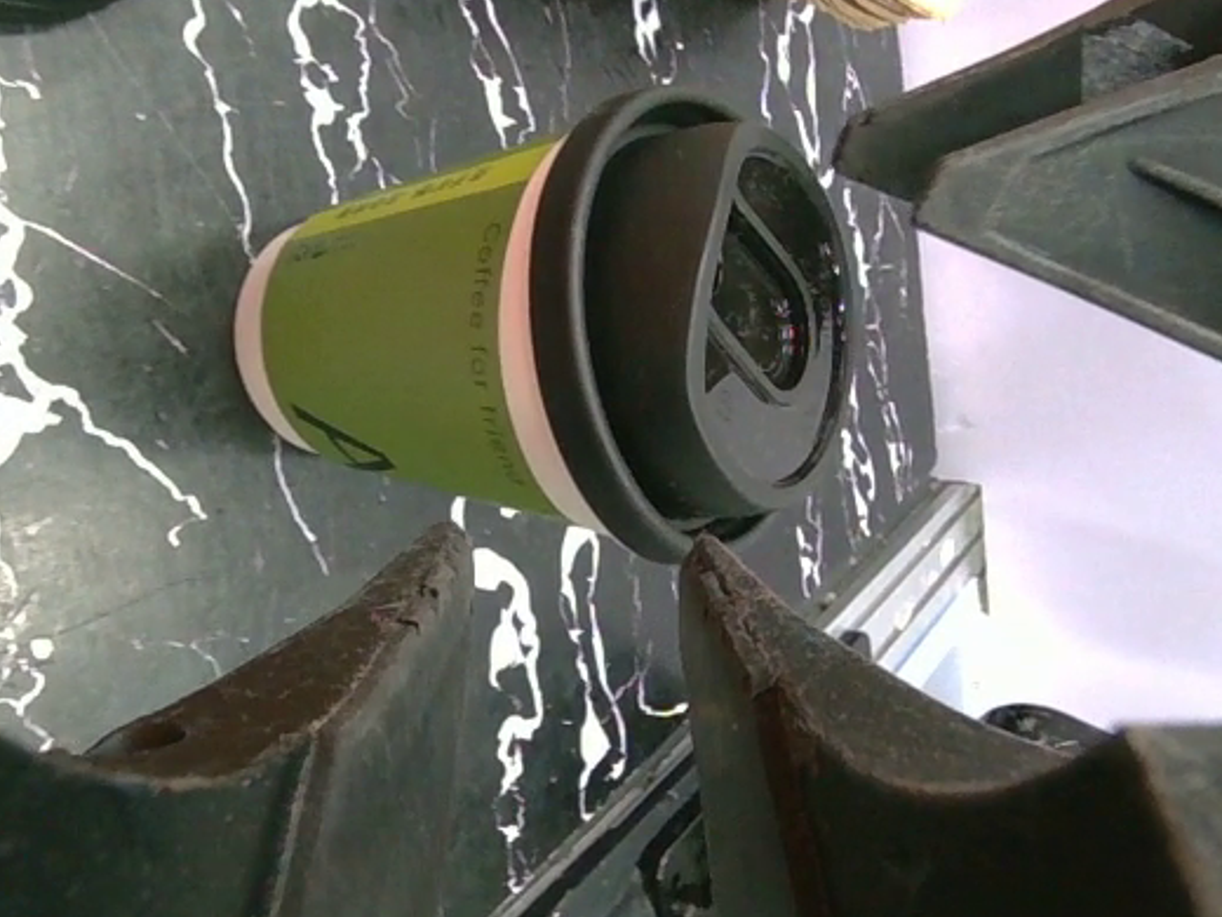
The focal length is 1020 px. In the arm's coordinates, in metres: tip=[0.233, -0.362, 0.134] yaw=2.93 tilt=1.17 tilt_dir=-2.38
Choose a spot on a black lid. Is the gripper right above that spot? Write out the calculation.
Black lid: pixel (692, 290)
Spot straight below the gripper: (140, 507)
Gap right in the picture ≈ 0.019 m
Gap up in the picture ≈ 0.039 m
Picture right, in the arm's axes = (cos(yaw), sin(yaw)) = (cos(2.93), sin(2.93)) = (-0.978, 0.210)
Picture up, in the arm's axes = (-sin(yaw), cos(yaw)) = (-0.210, -0.978)
Move = gap right × picture right + gap up × picture up = 0.019 × (-0.978, 0.210) + 0.039 × (-0.210, -0.978) = (-0.027, -0.034) m
Target = tip + move = (0.233, -0.362) + (-0.027, -0.034) = (0.206, -0.396) m
Length of the move = √((-0.027)² + (-0.034)²) = 0.043 m
Lined up (within 0.02 m)? 0.043 ≥ 0.02, so no
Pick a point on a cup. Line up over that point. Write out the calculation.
Cup: pixel (541, 332)
Spot straight below the gripper: (140, 507)
Gap right in the picture ≈ 0.010 m
Gap up in the picture ≈ 0.033 m
Picture right, in the arm's axes = (cos(yaw), sin(yaw)) = (cos(2.93), sin(2.93)) = (-0.978, 0.210)
Picture up, in the arm's axes = (-sin(yaw), cos(yaw)) = (-0.210, -0.978)
Move = gap right × picture right + gap up × picture up = 0.010 × (-0.978, 0.210) + 0.033 × (-0.210, -0.978) = (-0.017, -0.030) m
Target = tip + move = (0.233, -0.362) + (-0.017, -0.030) = (0.216, -0.392) m
Length of the move = √((-0.017)² + (-0.030)²) = 0.034 m
Lined up before moving (within 0.02 m)? 0.034 ≥ 0.02, so no
